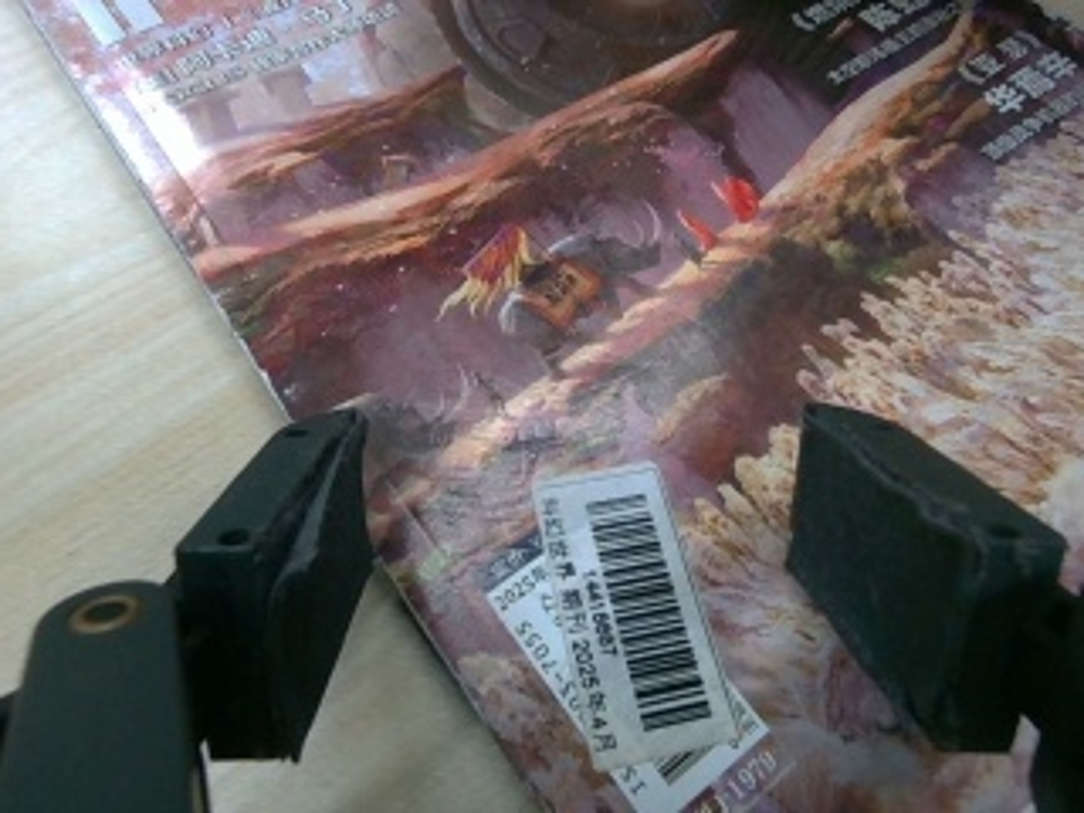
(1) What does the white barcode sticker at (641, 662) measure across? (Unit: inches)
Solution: Close to 0.7 inches.
